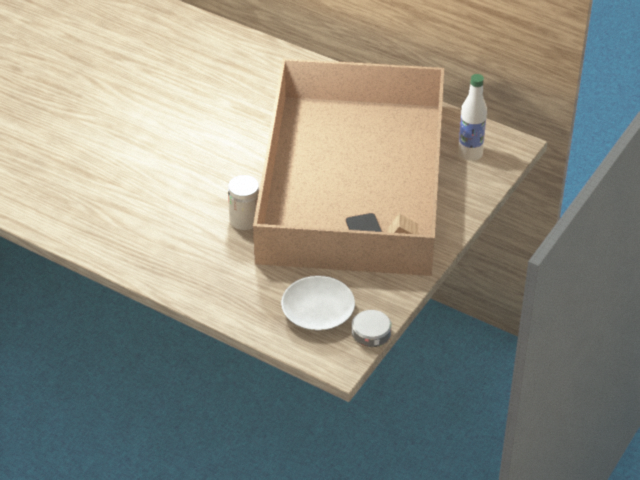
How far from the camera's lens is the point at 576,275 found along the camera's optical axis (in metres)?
3.00

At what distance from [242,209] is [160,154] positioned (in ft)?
1.14

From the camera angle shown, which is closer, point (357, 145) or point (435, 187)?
point (435, 187)

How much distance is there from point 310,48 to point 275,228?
96.2cm

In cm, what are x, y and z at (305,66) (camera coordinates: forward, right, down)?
(390.8, -3.6, -43.0)

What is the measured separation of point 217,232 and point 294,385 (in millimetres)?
917

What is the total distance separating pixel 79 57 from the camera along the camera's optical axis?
4101mm

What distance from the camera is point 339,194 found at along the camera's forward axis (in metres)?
3.73

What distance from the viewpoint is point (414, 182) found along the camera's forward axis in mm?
3756

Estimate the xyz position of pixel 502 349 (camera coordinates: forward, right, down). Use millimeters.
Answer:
(4530, 524, 314)

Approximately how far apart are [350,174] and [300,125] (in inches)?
8.56

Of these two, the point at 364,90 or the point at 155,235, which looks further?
the point at 364,90

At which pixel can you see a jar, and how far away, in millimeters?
(242,202), 3575 millimeters

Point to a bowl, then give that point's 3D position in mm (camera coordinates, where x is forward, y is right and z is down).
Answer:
[318, 302], at (3474, -3, 138)

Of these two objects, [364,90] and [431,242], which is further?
[364,90]

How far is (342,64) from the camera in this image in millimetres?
3893

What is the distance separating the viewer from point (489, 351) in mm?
4524

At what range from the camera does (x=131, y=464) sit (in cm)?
423.2

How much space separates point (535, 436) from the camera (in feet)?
10.59
